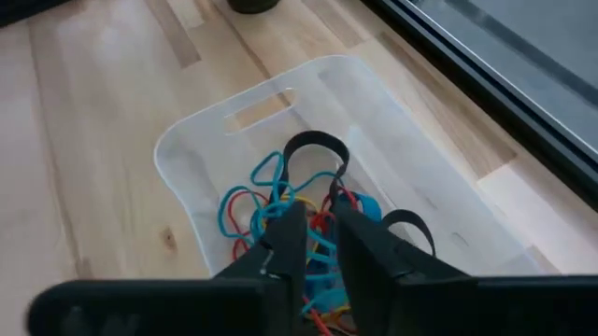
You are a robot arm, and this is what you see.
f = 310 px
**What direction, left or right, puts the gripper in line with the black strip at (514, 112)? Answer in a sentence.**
In the photo, the black strip at (514, 112) is found to the right of the gripper.

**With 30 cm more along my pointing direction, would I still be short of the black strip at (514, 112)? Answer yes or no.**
no

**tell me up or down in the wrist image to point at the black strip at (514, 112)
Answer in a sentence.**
For the fingers to point right at the black strip at (514, 112), the wrist-cam view says move up.

